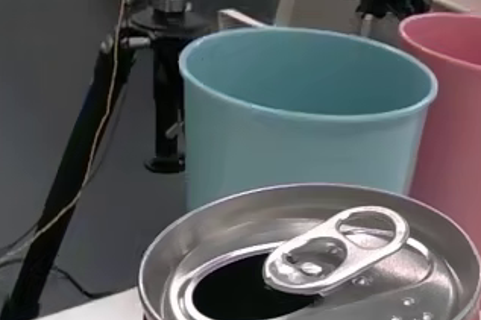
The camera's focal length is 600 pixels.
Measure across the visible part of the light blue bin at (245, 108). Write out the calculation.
Actual span ≈ 14.4 cm
Edges: (186, 121), (429, 103)
Span in the image = √((429 − 186)² + (121 − 103)²) = 244 px
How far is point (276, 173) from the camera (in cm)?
33.0
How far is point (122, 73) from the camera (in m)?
0.774
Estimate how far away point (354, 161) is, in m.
0.332
